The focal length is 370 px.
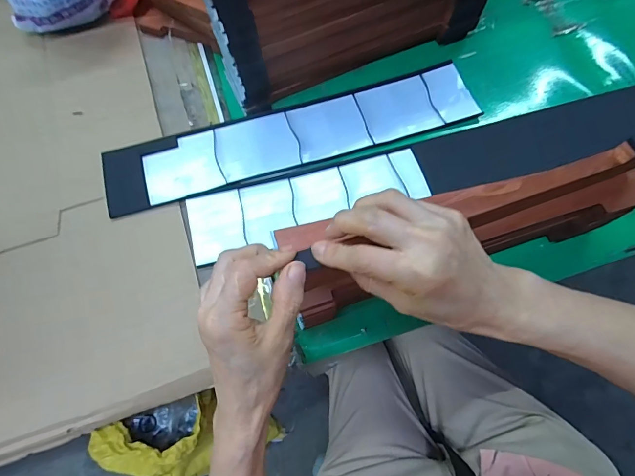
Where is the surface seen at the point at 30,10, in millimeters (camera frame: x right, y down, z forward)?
(-397, -313, 499)

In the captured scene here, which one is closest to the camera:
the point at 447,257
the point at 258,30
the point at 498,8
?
the point at 447,257

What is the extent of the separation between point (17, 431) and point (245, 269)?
334 mm

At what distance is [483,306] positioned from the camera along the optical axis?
0.232 meters

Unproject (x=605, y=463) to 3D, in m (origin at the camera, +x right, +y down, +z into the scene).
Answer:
(0.328, 0.257, 0.437)

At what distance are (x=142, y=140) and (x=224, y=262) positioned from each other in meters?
0.331

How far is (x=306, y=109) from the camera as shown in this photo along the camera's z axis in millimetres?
511

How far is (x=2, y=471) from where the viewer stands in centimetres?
92.2

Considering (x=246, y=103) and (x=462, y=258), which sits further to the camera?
(x=246, y=103)

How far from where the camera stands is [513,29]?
0.562 meters

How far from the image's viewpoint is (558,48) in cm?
54.2

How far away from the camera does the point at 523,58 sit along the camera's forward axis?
1.795 feet

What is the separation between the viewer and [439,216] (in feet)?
0.779

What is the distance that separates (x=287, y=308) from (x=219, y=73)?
441 mm

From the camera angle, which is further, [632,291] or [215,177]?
[632,291]

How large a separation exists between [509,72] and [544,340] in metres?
0.448

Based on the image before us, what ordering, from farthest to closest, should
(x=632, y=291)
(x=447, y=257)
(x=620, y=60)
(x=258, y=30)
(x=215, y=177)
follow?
(x=632, y=291) > (x=620, y=60) > (x=215, y=177) > (x=258, y=30) > (x=447, y=257)

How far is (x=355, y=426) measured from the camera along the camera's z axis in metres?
0.515

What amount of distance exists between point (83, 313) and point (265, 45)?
373mm

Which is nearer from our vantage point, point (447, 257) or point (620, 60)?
point (447, 257)

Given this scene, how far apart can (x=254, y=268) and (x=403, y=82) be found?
0.409 m

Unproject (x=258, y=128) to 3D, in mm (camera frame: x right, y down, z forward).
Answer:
(-81, -147, 498)

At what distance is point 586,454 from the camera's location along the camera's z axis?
0.437 metres
